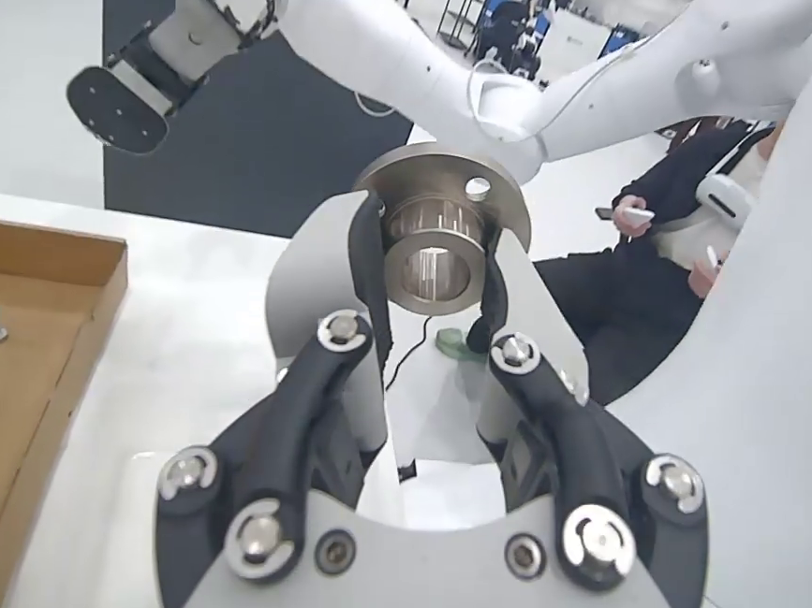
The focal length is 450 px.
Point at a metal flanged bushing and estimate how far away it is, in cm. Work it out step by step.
Position in the image: (446, 203)
Endpoints: (424, 143), (472, 303)
Span in pixels = √((472 - 424)² + (303 - 143)²) = 167 px
Physical span ≈ 4.9 cm
Distance = focal length × physical span / span in pixels = 450 × 4.9 / 167 = 13.2 cm
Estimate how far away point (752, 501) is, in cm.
27.0
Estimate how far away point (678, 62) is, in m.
0.396
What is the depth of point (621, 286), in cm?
115.1
